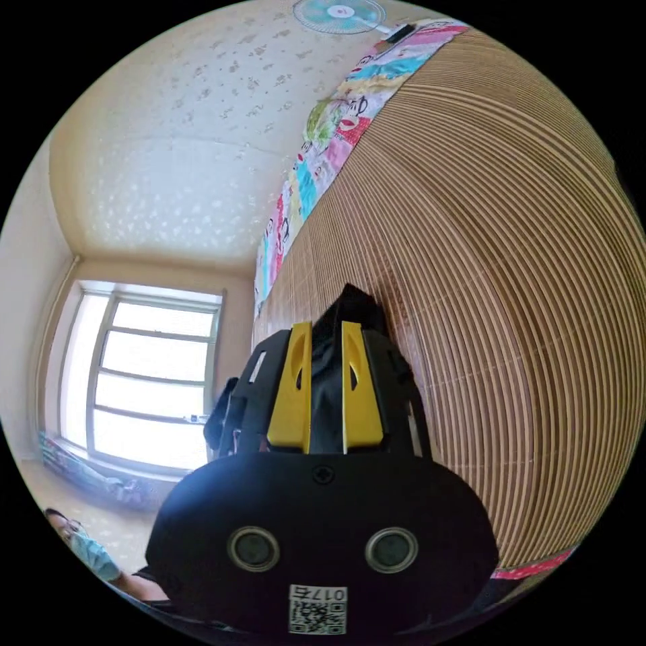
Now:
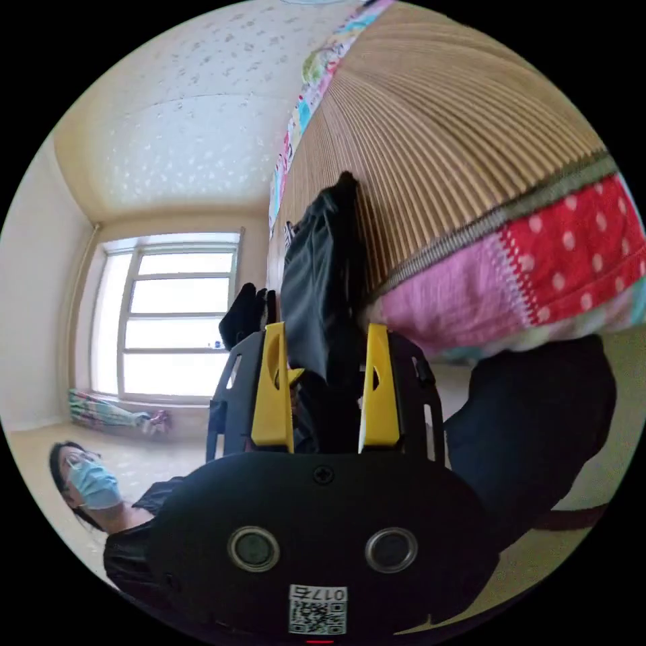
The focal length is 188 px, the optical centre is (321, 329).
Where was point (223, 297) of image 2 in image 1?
[201, 364]
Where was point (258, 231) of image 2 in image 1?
[241, 296]
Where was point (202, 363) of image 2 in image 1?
[177, 433]
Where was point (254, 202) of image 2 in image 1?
[239, 265]
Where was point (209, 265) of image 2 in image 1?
[188, 326]
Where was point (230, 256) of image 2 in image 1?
[210, 318]
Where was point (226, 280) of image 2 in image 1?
[205, 345]
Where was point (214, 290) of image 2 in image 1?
[192, 355]
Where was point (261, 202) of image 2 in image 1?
[247, 266]
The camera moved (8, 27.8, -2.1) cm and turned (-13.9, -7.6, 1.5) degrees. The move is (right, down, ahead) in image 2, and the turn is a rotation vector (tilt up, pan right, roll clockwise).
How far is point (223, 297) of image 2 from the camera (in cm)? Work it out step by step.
Same point in image 1: (201, 364)
Lens distortion: too large to triangulate
Depth ≈ 171.6 cm
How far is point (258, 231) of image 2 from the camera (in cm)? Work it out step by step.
Same point in image 1: (241, 296)
Lens distortion: too large to triangulate
Depth ≈ 170.6 cm
